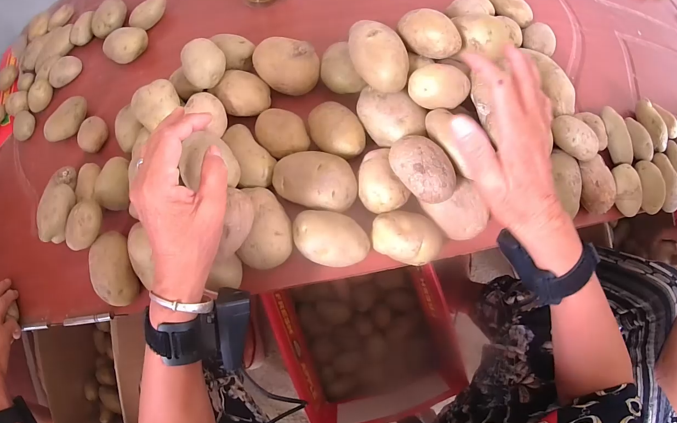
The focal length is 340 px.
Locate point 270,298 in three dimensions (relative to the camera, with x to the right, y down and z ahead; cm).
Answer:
(-10.7, 13.5, 50.8)

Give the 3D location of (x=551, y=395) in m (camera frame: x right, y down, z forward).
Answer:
(0.230, 0.192, 0.269)

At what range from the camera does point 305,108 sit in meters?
0.38

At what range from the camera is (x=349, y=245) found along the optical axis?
0.31m

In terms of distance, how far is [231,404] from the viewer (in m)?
0.32

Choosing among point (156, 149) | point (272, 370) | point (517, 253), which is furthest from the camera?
point (272, 370)

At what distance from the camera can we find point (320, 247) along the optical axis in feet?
1.02

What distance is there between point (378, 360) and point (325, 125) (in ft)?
1.68

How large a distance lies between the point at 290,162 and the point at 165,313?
18.3cm

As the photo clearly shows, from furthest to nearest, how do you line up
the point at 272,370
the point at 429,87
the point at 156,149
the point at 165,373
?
the point at 272,370
the point at 429,87
the point at 165,373
the point at 156,149

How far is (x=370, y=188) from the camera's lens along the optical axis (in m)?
0.32

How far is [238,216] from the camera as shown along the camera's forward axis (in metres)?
0.28

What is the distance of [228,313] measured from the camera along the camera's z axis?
25.5cm

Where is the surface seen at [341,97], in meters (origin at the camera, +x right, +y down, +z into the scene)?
(0.003, -0.130, 0.369)

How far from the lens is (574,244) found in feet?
0.72

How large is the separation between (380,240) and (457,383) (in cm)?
33.4

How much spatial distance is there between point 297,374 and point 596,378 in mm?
420

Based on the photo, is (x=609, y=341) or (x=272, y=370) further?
(x=272, y=370)

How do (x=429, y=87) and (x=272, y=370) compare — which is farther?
(x=272, y=370)

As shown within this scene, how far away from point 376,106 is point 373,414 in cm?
46.3

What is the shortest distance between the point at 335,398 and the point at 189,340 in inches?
19.51

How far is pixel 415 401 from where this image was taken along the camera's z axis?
1.572ft
